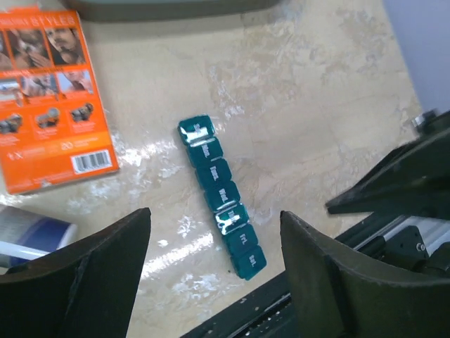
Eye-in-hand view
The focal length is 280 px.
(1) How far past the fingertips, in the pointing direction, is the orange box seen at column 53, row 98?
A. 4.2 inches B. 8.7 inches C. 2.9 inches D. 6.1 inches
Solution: D. 6.1 inches
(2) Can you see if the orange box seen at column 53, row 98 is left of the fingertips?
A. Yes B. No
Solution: A. Yes
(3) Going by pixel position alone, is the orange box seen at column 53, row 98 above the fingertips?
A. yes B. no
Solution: A. yes
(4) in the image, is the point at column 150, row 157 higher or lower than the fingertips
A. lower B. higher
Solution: B. higher
